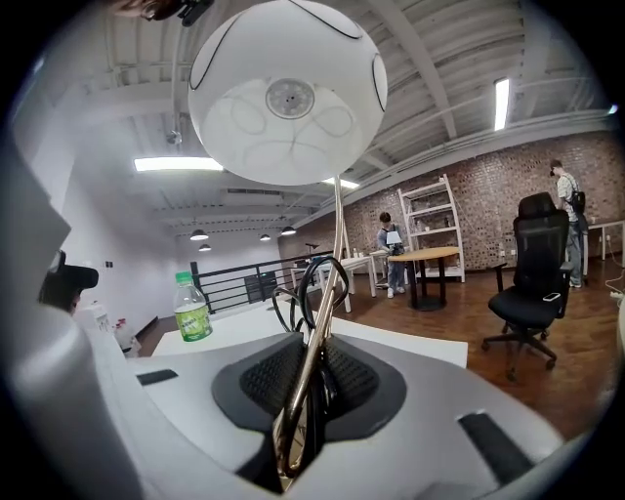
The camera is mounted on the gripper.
### am i right that the spot at column 353, row 235 is further from camera than the spot at column 309, row 190
yes

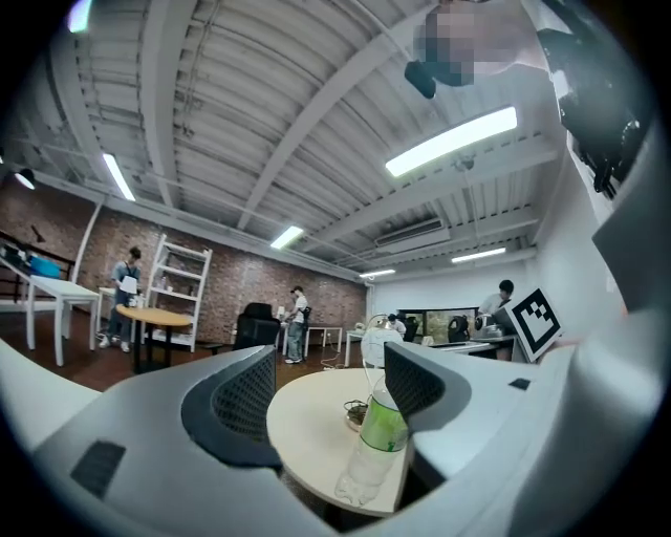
### am i right that the spot at column 354, row 350 is further from camera than the spot at column 339, row 284
no

